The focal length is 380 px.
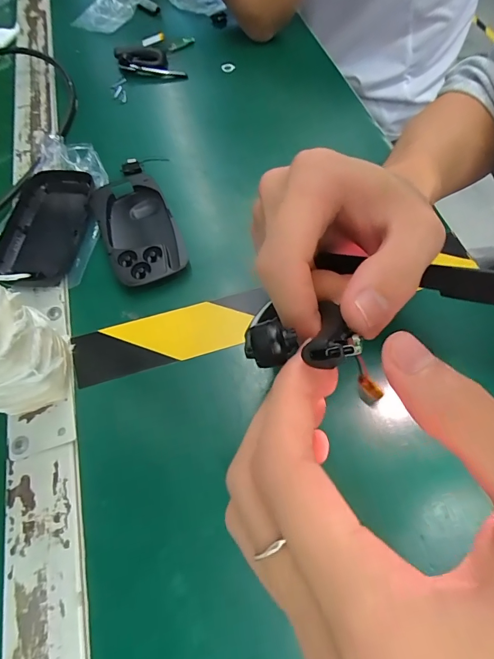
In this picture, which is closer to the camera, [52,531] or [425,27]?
[52,531]

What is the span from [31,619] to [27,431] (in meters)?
0.094

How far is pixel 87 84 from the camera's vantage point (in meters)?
0.383

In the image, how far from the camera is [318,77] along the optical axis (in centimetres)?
44.3

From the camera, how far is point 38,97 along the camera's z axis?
387mm

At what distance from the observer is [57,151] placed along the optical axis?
1.070 feet

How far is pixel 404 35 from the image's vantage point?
0.515 m

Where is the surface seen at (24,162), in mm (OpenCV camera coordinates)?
(-209, -157, 349)

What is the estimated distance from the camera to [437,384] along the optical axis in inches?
4.23

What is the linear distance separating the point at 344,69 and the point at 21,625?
72.2cm

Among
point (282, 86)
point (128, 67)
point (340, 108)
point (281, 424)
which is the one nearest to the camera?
point (281, 424)

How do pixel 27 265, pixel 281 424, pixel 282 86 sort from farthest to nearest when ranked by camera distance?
pixel 282 86
pixel 27 265
pixel 281 424

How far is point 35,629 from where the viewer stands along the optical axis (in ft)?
0.687

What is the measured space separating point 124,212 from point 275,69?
0.884 ft

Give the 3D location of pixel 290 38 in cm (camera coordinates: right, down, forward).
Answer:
(4.9, -33.5, 40.8)

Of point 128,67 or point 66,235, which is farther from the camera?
point 128,67

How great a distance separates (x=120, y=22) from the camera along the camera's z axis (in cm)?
43.9

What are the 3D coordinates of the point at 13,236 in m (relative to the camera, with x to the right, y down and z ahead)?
(-0.188, -0.075, 0.305)

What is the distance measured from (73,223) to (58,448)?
17.6 centimetres

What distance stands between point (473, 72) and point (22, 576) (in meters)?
0.478

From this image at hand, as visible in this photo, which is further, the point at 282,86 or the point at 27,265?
the point at 282,86

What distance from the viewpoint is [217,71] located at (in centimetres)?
39.8

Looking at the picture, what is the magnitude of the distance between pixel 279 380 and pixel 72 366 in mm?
188
